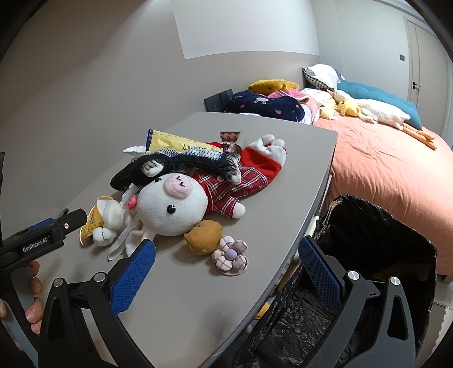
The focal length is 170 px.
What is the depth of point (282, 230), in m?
0.199
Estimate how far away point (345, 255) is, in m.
0.313
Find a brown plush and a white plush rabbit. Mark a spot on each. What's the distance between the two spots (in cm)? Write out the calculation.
Brown plush: pixel (204, 236), depth ~ 18.2 cm
White plush rabbit: pixel (173, 209), depth ~ 17.7 cm
Gap in the image plane ~ 4.4 cm
Depth gap = 18.2 - 17.7 = 0.5 cm
Distance = sqrt(gap in the image plane**2 + depth gap**2) = sqrt(4.4**2 + 0.5**2) = 4.4 cm
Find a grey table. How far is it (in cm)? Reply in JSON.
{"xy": [181, 297], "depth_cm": 15.7}
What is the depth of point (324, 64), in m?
1.366
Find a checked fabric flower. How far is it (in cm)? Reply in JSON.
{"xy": [230, 255], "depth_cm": 17.3}
